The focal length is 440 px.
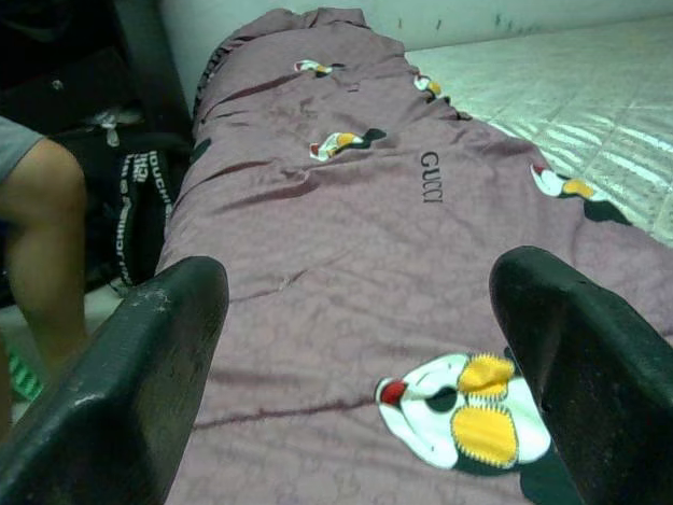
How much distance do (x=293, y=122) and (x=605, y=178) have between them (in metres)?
0.503

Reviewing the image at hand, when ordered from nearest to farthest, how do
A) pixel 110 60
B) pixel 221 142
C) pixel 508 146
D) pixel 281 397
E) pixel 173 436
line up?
1. pixel 173 436
2. pixel 281 397
3. pixel 508 146
4. pixel 221 142
5. pixel 110 60

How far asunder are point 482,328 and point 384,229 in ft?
0.551

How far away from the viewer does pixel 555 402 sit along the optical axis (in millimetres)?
77

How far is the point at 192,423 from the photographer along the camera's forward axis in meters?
0.082

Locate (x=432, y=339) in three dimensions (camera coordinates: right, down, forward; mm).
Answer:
(70, 64, 321)

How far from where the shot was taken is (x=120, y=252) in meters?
0.994

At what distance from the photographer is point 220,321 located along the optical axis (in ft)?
0.335

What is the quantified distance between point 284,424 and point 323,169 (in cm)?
37.6

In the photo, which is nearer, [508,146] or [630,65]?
[508,146]

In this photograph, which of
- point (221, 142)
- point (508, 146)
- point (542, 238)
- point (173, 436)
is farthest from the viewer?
point (221, 142)

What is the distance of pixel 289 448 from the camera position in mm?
263

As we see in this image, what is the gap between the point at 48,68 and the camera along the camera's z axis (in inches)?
35.89

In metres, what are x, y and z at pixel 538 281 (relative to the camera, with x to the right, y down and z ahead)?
(0.038, 0.005, 0.082)

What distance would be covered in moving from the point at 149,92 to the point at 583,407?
1.118m

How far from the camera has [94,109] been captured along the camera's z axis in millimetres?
970

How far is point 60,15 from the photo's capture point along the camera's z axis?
846mm

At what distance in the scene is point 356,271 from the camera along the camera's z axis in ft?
1.321

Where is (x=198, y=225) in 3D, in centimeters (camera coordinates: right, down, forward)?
(-16.7, -3.3, 53.1)

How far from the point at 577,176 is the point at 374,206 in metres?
0.282

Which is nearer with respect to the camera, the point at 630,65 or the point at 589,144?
the point at 589,144

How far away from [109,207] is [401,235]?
851 mm

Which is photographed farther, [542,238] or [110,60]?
[110,60]
